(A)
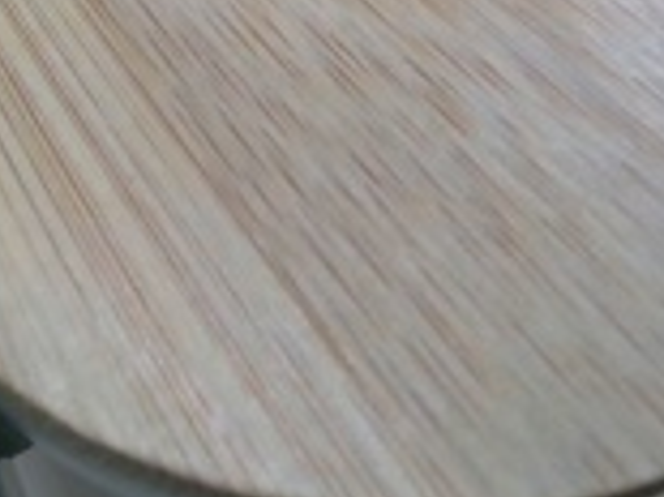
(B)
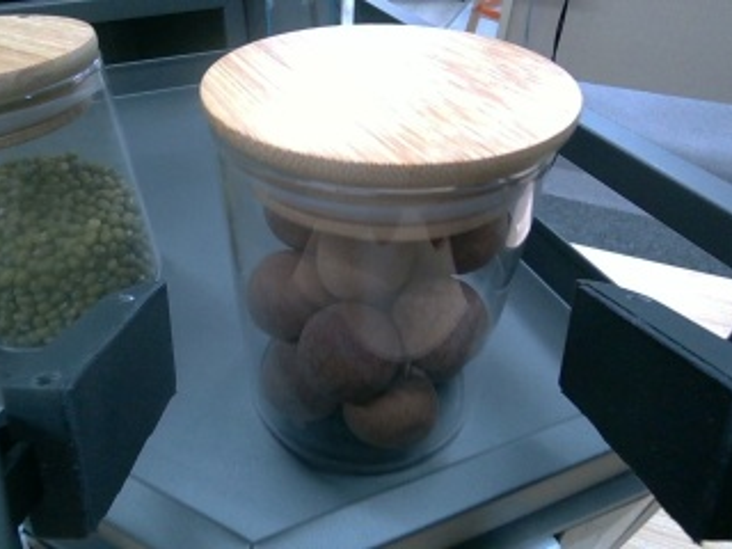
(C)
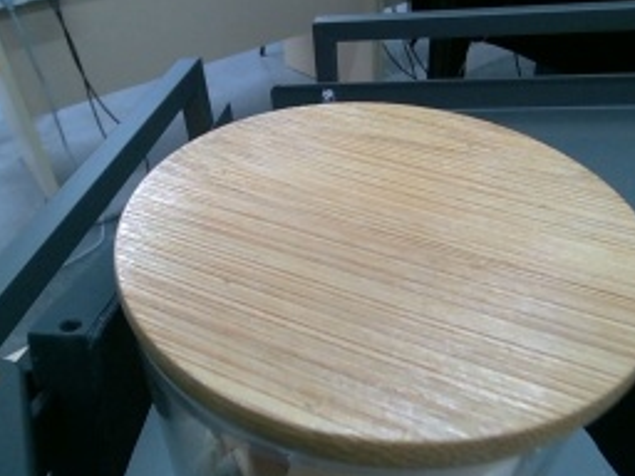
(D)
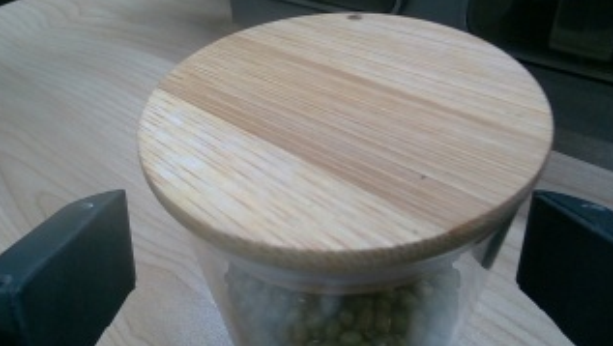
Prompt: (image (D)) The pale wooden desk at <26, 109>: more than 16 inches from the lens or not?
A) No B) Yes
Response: A

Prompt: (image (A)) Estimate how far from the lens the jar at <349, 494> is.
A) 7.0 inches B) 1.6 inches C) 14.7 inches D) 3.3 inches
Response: B

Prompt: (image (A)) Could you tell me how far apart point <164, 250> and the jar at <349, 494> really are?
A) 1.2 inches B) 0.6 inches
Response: B

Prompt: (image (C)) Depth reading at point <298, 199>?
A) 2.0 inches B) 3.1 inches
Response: B

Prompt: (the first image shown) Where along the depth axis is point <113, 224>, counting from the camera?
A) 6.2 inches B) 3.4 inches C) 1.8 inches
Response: C

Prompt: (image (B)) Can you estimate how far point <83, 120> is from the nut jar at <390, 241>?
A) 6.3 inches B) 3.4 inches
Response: B

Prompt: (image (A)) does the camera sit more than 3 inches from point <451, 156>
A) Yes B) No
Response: B

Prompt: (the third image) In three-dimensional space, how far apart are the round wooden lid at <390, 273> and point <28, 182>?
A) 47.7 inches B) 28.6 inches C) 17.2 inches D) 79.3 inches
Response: D

